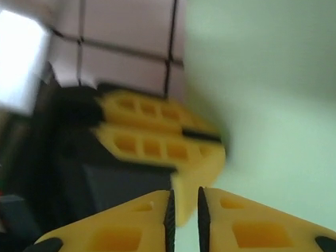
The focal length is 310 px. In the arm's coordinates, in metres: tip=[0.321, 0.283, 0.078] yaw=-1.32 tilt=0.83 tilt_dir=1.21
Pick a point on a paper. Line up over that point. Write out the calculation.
Paper: pixel (292, 70)
Spot straight below the gripper: (285, 160)
Error right in the picture ≈ 0.004 m
Error up in the picture ≈ 0.041 m
Picture right, in the arm's axes = (cos(yaw), sin(yaw)) = (cos(-1.32), sin(-1.32)) = (0.248, -0.969)
Picture up, in the arm's axes = (-sin(yaw), cos(yaw)) = (0.969, 0.248)
Move = error right × picture right + error up × picture up = 0.004 × (0.248, -0.969) + 0.041 × (0.969, 0.248) = (0.041, 0.006) m
Goal = tip + move = (0.321, 0.283) + (0.041, 0.006) = (0.362, 0.289) m
Length of the move = √(0.041² + 0.006²) = 0.041 m
Lined up already (within 0.02 m)? 0.041 ≥ 0.02, so no
